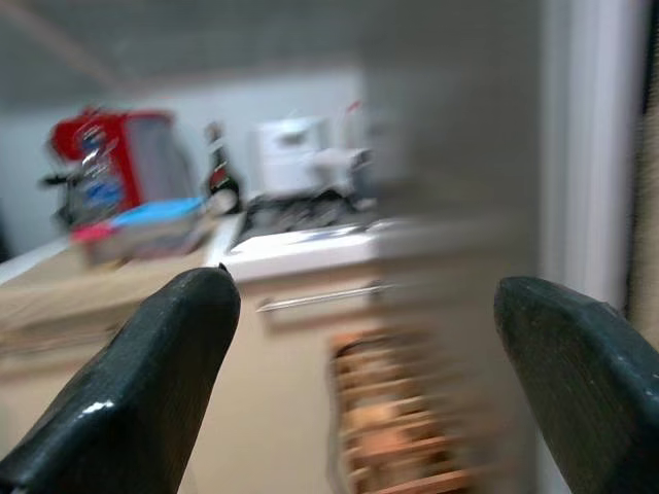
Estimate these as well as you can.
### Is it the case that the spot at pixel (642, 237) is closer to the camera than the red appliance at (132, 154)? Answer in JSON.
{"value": true}

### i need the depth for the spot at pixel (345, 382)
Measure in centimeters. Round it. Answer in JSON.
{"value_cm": 65}

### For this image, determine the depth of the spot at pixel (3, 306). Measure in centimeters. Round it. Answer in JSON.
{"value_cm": 63}

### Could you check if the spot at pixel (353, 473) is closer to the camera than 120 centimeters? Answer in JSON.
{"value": true}

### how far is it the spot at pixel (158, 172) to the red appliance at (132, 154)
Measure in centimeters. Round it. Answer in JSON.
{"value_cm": 8}

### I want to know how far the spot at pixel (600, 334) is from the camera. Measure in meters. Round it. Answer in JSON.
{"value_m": 0.07}

